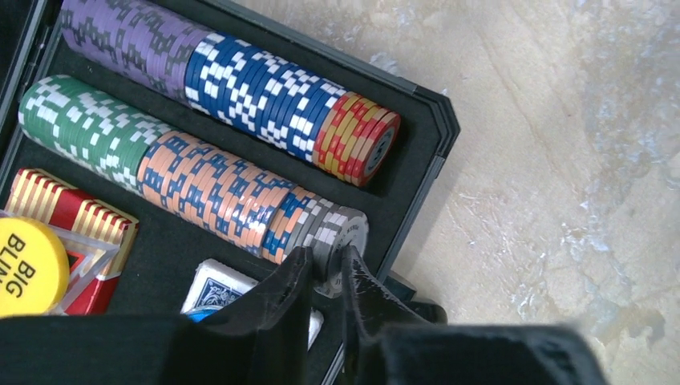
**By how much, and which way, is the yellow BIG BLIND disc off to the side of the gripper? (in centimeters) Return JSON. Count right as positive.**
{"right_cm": -13.6}

